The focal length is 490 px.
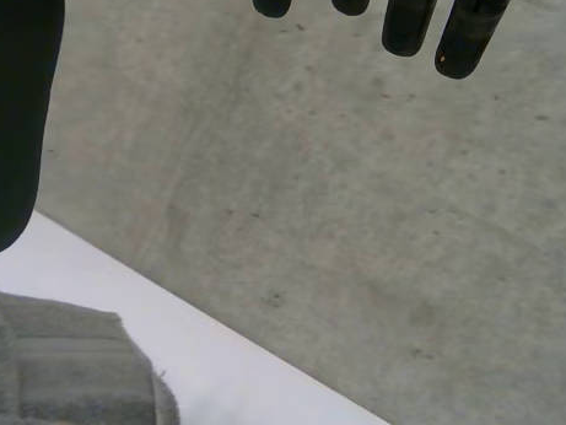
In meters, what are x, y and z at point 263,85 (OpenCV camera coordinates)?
(-0.027, -0.176, 0.661)

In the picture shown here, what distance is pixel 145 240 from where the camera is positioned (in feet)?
2.396

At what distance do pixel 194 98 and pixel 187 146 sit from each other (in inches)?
2.75

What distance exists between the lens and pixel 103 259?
2.375ft

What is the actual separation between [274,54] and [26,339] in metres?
0.457

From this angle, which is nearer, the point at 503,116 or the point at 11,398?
the point at 11,398

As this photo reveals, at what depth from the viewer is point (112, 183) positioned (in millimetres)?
730

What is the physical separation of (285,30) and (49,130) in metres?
0.404

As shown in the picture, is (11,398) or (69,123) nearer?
(11,398)

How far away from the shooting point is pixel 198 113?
0.686m

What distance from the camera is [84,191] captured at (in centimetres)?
74.2

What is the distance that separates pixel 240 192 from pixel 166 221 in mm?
125

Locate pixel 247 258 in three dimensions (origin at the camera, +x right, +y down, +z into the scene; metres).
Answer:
(-0.052, 0.066, 0.700)

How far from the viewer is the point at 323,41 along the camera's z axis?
63.6cm

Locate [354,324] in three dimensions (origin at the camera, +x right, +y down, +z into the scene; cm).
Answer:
(9.7, 15.3, 68.0)

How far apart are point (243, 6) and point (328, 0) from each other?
117mm

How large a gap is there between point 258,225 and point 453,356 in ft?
1.022

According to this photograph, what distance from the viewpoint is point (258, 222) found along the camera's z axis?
0.689 metres

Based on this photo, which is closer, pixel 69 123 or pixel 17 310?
pixel 17 310

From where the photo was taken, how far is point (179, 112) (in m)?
0.692

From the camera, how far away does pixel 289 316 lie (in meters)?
0.697
